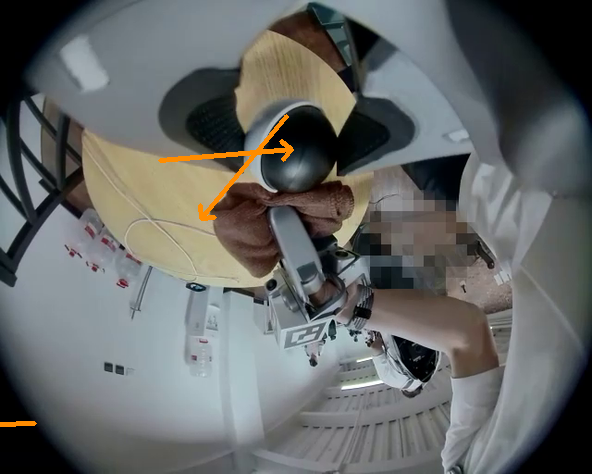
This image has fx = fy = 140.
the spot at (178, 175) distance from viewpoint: 0.16 metres
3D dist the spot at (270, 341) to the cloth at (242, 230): 2.88 metres
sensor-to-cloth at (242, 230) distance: 0.11 metres
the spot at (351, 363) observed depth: 3.23 metres
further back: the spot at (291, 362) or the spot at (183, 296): the spot at (291, 362)
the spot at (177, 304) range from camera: 1.29 metres
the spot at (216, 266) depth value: 0.35 metres
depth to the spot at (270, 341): 2.25 metres
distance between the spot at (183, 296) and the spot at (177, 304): 0.13 metres
